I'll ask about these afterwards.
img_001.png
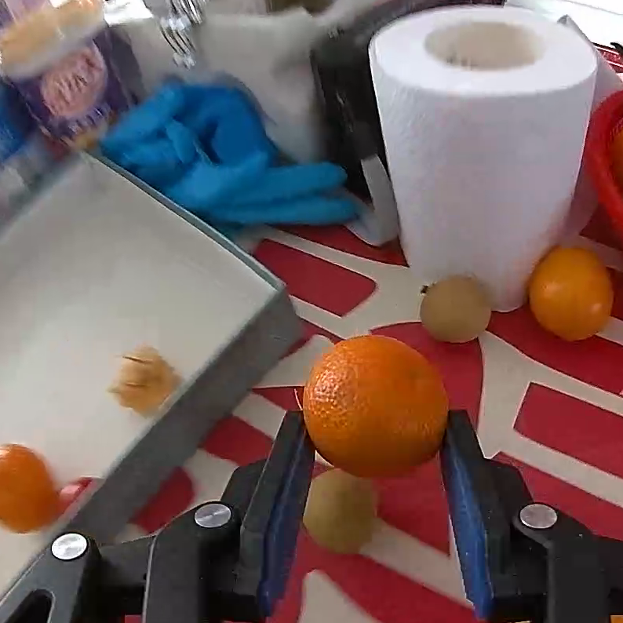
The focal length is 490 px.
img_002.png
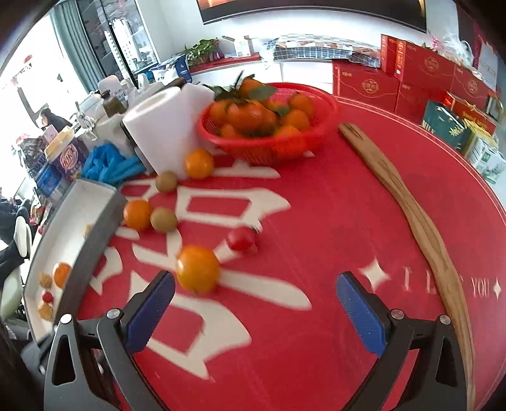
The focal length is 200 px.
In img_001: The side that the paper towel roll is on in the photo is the right.
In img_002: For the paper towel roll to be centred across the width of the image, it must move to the right.
